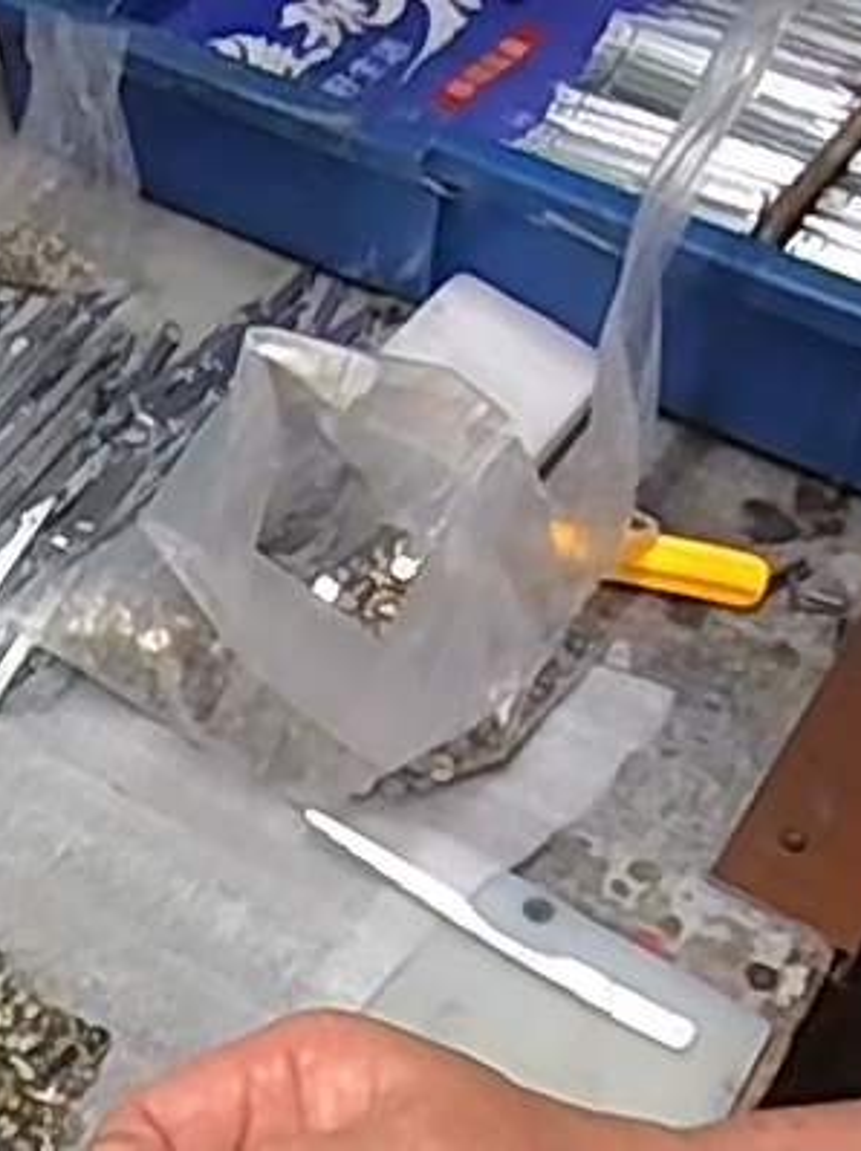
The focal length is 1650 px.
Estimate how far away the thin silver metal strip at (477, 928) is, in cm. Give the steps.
Opposite edges: (305, 822), (694, 1041)
Physical size ≈ 10.8 cm
Size in pixels = sqrt((694 - 305)^2 + (1041 - 822)^2) = 446 px
Distance from the camera = focal length * physical size / size in pixels = 1650 * 10.8 / 446 = 40.0 cm
